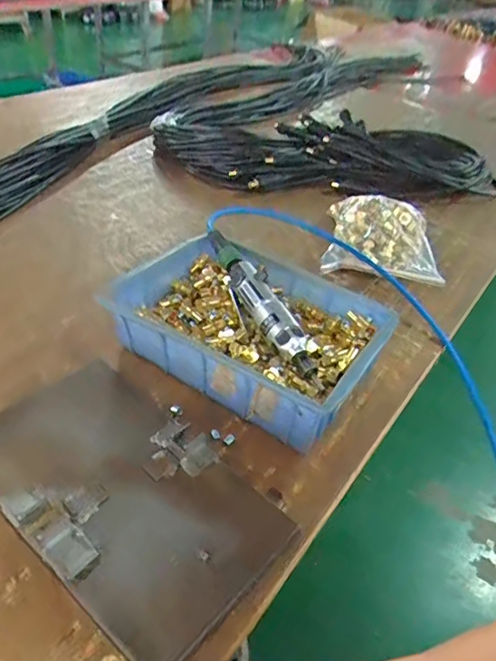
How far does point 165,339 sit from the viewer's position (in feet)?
1.84

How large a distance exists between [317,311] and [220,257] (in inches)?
5.89

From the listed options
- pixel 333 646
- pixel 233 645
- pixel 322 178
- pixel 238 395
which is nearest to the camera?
pixel 233 645

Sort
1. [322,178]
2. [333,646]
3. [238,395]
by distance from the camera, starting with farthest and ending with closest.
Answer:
[333,646], [322,178], [238,395]

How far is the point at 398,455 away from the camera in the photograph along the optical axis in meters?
1.43

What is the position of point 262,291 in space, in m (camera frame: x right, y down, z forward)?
(0.017, -0.047, 0.610)

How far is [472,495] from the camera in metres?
1.41

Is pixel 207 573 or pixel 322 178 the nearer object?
pixel 207 573

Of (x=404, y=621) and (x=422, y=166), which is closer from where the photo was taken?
(x=422, y=166)

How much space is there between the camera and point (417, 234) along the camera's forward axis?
2.860 ft

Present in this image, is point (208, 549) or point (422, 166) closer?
point (208, 549)

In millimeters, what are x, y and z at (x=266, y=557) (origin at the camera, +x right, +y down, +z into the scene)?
(16, 195, 440)

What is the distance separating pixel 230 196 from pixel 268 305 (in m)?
0.51

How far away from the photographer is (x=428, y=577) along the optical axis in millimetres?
1428

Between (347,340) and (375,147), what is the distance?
60.0cm

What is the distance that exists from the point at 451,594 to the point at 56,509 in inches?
52.74

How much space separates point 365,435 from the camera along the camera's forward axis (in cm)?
58.8

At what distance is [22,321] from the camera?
663 mm

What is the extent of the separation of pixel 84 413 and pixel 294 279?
30.6 centimetres

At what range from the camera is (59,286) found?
2.394 ft

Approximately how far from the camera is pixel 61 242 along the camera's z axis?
2.676 ft

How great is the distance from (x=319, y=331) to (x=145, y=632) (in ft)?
1.26

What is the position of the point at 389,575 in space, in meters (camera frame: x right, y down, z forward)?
(0.399, 0.690, 1.443)
